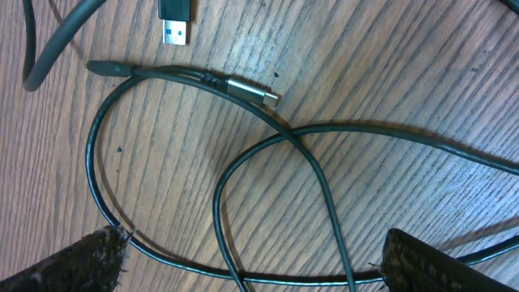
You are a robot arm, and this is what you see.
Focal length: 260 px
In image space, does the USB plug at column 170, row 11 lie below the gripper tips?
No
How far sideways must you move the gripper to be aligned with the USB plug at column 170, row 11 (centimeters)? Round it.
5 cm to the left
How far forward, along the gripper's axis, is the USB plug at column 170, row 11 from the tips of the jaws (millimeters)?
About 84 mm
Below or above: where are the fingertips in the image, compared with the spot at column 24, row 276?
Above
